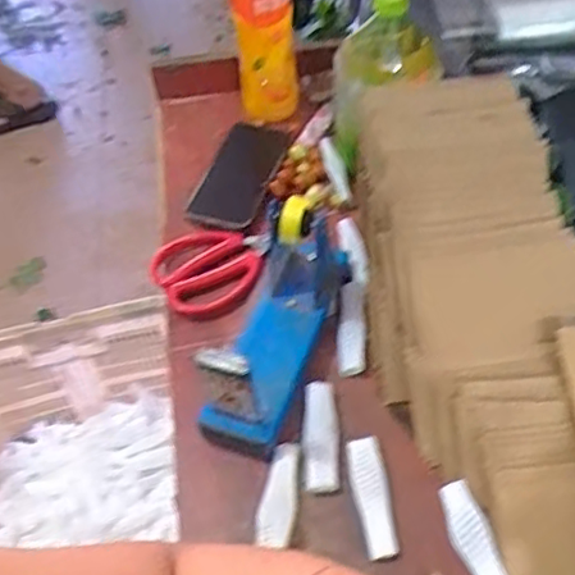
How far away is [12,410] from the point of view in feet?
4.436

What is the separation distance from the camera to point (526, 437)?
0.522 meters

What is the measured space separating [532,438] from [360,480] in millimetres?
135

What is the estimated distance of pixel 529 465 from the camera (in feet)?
1.679

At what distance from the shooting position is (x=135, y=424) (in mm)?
1385

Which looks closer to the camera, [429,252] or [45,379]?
[429,252]

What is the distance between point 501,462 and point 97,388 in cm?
101.1

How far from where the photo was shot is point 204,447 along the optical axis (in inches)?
23.86

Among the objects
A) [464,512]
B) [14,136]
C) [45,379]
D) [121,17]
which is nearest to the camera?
[464,512]

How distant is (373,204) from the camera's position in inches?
25.48

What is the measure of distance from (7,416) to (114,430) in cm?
19.3

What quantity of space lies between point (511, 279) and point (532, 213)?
5.7 cm

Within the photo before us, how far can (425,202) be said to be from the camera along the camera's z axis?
57.9cm

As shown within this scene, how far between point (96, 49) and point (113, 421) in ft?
4.055

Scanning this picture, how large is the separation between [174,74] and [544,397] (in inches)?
22.07

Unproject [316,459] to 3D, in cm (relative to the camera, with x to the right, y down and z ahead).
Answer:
(2.3, 13.4, 56.6)

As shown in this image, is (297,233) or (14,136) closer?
(297,233)

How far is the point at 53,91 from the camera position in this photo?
2.246m

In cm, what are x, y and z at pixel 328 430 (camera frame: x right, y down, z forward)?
(3.3, 11.5, 58.0)

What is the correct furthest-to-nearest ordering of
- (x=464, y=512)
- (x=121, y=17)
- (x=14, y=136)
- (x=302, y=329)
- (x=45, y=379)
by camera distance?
(x=121, y=17), (x=14, y=136), (x=45, y=379), (x=302, y=329), (x=464, y=512)

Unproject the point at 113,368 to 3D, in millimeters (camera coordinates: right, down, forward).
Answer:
(-321, 149, 1356)

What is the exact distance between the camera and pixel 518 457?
51.6 cm

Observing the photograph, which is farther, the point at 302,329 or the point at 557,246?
the point at 302,329
